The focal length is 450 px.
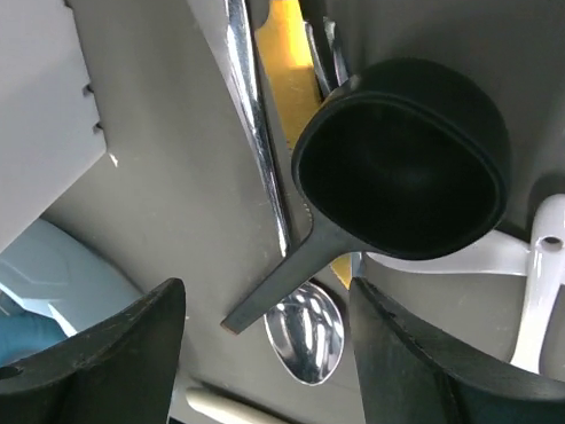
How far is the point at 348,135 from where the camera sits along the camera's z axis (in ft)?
0.348

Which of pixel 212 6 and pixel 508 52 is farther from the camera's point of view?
pixel 212 6

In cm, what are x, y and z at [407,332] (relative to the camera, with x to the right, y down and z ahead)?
(2.7, 2.6, 9.6)

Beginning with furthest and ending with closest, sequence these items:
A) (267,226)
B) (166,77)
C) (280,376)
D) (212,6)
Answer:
(280,376), (267,226), (166,77), (212,6)

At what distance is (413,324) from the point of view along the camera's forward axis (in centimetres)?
10.2

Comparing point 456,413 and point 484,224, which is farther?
point 484,224

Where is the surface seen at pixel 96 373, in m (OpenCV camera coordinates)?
(-0.031, 0.027, 0.074)

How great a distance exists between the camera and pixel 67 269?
228 mm

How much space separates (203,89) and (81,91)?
49 mm

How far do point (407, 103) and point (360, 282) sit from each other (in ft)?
0.227

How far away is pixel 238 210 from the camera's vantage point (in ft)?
0.560

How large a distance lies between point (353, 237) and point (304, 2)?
0.194 feet

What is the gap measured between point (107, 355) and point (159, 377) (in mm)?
36

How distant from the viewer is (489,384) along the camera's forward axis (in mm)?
67

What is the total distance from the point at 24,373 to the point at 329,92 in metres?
0.094

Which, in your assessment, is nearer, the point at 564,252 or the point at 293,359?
the point at 564,252

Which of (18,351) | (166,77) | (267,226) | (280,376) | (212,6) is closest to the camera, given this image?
(212,6)

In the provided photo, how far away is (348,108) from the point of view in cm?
9.5

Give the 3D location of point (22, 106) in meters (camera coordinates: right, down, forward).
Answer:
(-0.079, -0.032, 0.134)

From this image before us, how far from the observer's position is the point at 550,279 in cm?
12.1

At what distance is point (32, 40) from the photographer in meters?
0.132

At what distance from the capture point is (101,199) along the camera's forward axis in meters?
0.208

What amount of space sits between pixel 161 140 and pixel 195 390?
0.208 m
